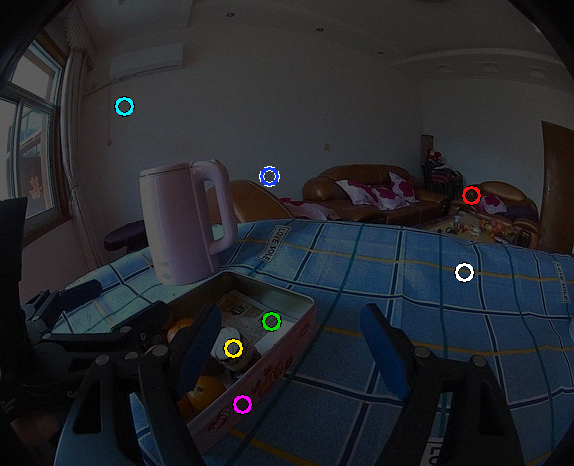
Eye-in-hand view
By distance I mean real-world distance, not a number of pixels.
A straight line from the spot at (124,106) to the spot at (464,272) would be 267.4 centimetres long.
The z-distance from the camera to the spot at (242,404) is 14.3 centimetres.
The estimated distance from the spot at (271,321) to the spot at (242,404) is 13.0 centimetres.
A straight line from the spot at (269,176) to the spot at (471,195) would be 315.9 centimetres long.
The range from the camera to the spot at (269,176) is 238.5 centimetres.
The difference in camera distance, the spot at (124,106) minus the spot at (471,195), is -117.8 centimetres.
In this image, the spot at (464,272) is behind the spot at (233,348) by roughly 11.3 centimetres.
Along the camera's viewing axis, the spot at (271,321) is 26.7 centimetres out.
